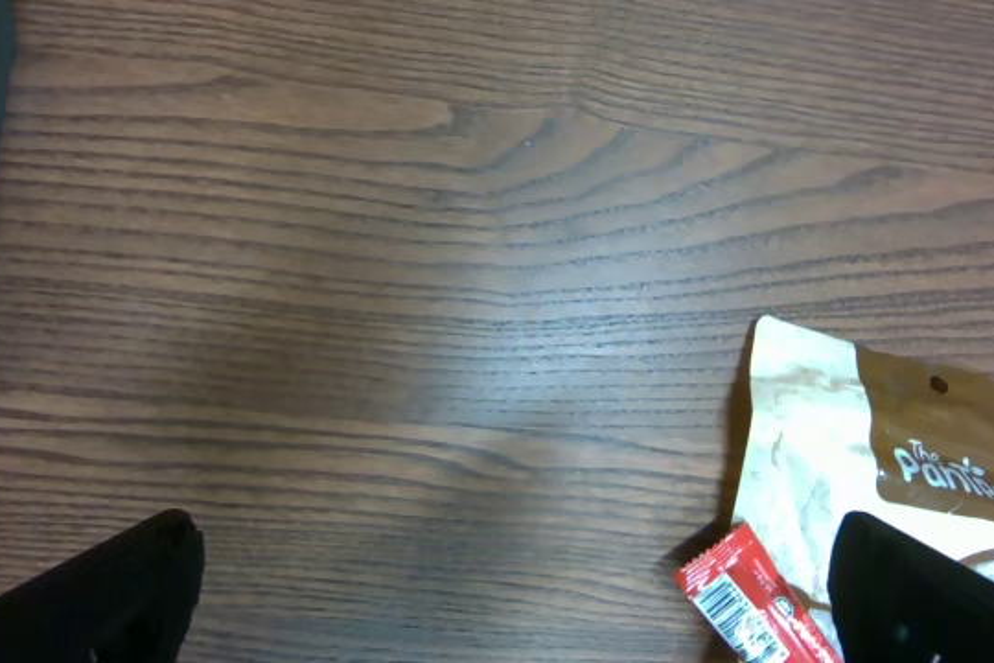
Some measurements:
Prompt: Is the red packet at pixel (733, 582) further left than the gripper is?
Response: No

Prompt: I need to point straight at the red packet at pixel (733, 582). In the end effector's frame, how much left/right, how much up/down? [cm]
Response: 8.1 cm right, 10.1 cm down.

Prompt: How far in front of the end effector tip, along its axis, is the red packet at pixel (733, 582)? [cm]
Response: 8.1 cm forward.

